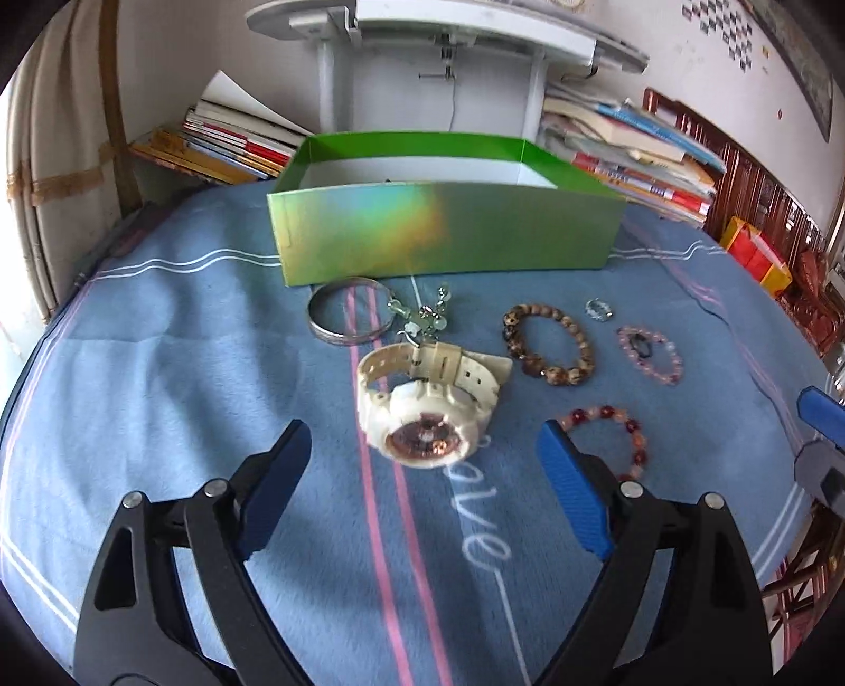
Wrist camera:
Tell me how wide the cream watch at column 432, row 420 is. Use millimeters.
The cream watch at column 432, row 420: about 54 millimeters.

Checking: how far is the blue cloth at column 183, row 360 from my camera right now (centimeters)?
About 16.3 centimeters.

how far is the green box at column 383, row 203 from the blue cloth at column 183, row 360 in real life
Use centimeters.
The distance is about 16.1 centimeters.

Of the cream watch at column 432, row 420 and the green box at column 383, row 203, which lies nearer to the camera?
It's the cream watch.

